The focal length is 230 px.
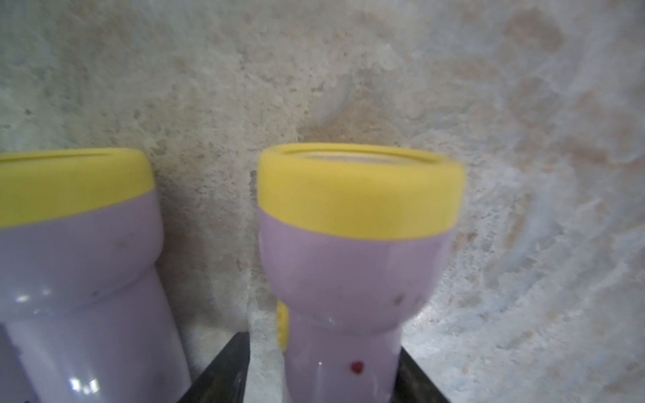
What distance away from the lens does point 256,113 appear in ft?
0.24

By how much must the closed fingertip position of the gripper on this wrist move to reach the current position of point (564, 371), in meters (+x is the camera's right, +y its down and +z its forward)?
(0.109, 0.014, 0.002)

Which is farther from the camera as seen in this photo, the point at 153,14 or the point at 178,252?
the point at 178,252

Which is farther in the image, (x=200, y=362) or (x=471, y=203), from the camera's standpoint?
(x=200, y=362)

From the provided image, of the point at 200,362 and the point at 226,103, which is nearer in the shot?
the point at 226,103

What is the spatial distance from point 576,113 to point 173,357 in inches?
6.15

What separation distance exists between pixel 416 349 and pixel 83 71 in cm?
15.5

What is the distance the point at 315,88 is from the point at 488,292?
0.10 meters

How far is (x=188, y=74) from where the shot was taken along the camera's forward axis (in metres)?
0.07

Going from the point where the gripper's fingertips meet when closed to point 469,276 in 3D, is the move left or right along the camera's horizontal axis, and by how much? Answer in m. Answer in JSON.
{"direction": "right", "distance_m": 0.060}

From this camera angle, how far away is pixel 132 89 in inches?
2.87

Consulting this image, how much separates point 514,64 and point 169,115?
0.356ft

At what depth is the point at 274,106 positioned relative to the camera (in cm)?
7.3

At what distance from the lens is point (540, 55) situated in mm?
66

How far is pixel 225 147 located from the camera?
0.251ft

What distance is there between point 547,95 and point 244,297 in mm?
121

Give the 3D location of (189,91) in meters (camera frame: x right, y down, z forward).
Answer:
(-0.040, -0.036, 0.072)

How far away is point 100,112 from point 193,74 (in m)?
0.04

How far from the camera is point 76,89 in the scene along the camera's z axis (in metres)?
0.07

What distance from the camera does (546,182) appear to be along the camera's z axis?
0.08 meters

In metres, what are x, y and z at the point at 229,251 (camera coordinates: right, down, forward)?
(-0.032, 0.014, 0.086)

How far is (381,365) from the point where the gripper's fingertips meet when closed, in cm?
4.1

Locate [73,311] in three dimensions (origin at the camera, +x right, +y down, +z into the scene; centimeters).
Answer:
(-6.0, 2.3, 5.6)

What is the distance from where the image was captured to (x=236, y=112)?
74mm
